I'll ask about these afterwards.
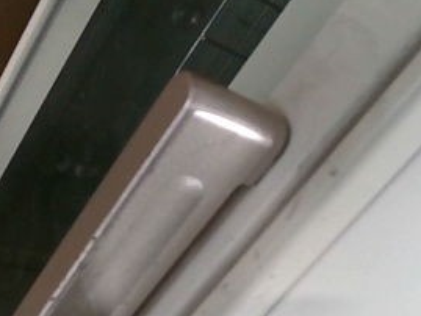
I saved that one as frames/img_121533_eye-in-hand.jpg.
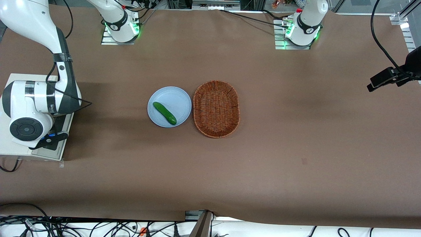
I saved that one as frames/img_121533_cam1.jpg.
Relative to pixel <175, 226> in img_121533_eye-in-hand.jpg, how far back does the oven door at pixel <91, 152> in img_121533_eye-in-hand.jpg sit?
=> by 6.8 cm
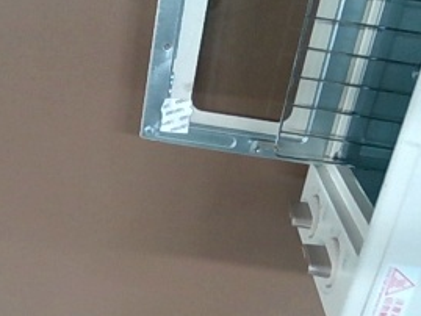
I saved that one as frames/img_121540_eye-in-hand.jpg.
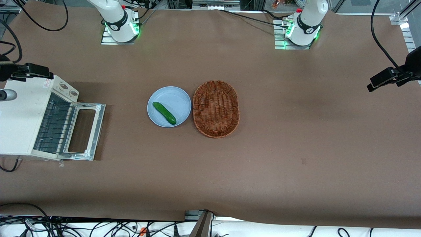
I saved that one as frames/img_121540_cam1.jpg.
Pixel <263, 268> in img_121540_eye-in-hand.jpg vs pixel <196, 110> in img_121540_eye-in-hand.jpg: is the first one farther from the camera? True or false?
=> True.
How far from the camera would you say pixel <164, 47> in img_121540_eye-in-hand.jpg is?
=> 51.0 cm or so.
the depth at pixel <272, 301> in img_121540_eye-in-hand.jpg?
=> Around 65.2 cm.
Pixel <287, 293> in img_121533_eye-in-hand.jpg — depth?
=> Looks like 14.0 cm.
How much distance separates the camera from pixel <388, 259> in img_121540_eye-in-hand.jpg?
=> Close to 39.4 cm.
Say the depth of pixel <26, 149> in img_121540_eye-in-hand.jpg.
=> Close to 57.1 cm.
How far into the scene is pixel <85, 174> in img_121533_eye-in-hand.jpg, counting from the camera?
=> Around 20.2 cm.
